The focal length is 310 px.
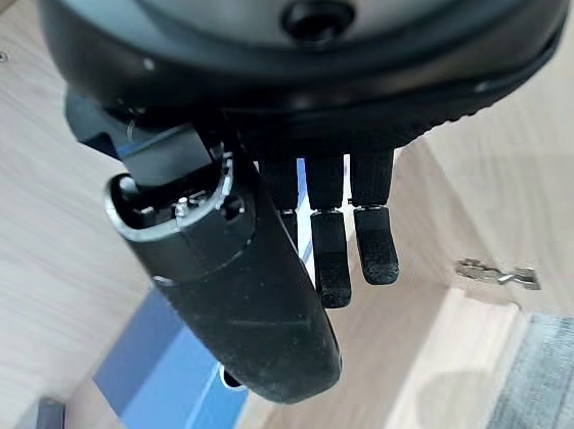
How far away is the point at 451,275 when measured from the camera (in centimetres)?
47.0

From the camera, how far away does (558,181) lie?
0.855 feet

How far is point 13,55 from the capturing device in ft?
1.007

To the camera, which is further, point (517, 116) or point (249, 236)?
point (517, 116)

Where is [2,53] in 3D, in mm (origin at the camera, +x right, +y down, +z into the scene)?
(-276, -156, 302)

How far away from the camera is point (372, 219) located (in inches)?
5.85

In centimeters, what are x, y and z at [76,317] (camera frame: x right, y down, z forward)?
(-29.1, 14.2, 41.3)

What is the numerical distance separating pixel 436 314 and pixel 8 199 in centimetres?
60.2

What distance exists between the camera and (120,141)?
0.054m

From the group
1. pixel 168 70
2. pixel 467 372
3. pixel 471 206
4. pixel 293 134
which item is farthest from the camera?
pixel 467 372

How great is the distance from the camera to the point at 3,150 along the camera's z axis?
1.093 feet

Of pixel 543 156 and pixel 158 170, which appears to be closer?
pixel 158 170

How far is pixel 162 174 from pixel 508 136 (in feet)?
0.921

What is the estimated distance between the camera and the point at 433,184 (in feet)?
1.070

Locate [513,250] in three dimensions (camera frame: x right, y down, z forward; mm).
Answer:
(255, 41, 355)

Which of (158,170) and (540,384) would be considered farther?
(540,384)

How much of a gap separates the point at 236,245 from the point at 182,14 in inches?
1.45

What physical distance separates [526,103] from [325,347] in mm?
241

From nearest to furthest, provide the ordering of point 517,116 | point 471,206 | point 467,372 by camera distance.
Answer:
point 517,116, point 471,206, point 467,372

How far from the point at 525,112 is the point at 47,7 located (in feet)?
0.920

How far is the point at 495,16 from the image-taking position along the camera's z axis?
43 mm

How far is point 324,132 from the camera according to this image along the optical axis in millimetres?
63
